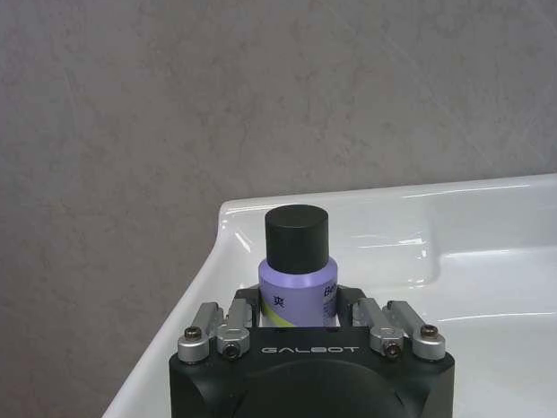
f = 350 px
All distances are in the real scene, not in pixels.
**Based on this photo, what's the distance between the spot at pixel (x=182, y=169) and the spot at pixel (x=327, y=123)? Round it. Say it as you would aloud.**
Seven inches.

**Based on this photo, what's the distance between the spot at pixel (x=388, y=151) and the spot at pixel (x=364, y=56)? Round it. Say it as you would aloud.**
Four inches.

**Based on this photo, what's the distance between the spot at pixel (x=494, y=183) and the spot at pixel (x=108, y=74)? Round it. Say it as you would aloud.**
Sixteen inches.

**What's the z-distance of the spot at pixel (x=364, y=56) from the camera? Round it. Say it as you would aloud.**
Thirteen inches.

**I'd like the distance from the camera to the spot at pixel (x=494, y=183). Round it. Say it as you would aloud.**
Fourteen inches.

